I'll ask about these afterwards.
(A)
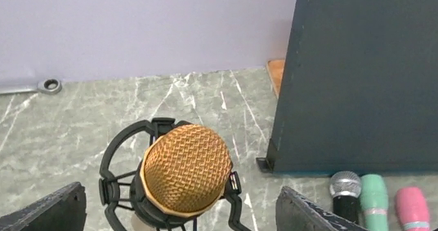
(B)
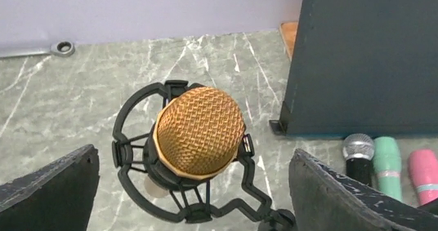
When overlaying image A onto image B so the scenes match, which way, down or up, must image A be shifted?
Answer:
up
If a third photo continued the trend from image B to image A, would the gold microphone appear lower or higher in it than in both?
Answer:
lower
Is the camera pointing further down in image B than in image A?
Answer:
yes
